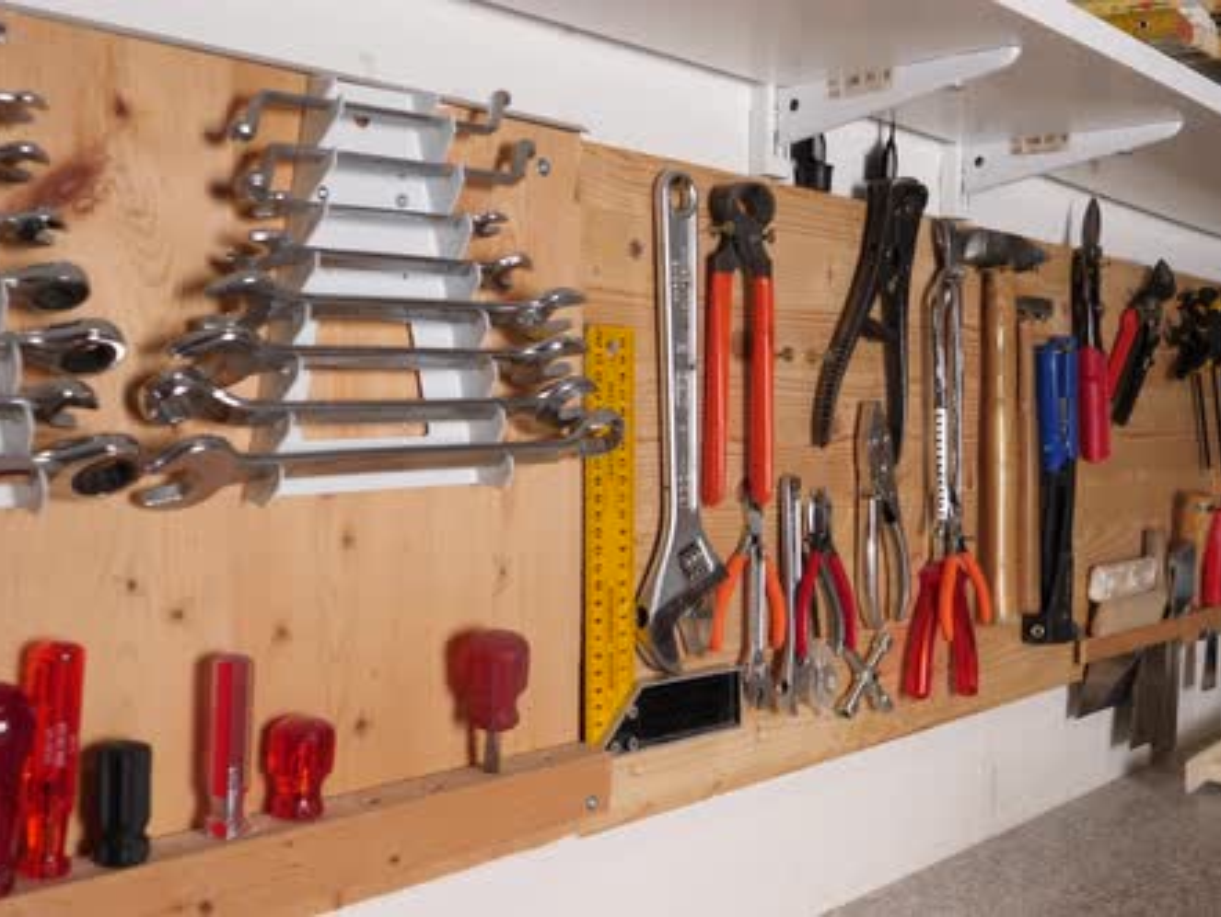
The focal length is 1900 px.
Measure the wire cutter located at column 761, row 338 to the silver metal tool located at column 680, row 448, straight line. Roughly is fine. 0.1 m
Width of the wire cutter located at column 761, row 338 greater than 0.03 m? Answer yes or no. Yes
Is the silver metal tool located at column 680, row 448 bigger than the wire cutter located at column 761, row 338, or the other way around? The silver metal tool
